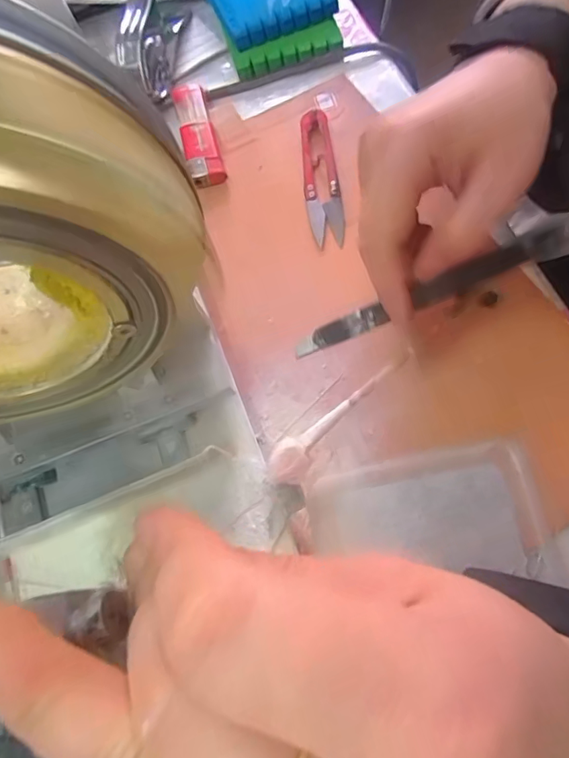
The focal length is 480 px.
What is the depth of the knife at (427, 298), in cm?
23.0
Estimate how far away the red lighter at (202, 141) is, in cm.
32.6
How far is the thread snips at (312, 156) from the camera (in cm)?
30.6
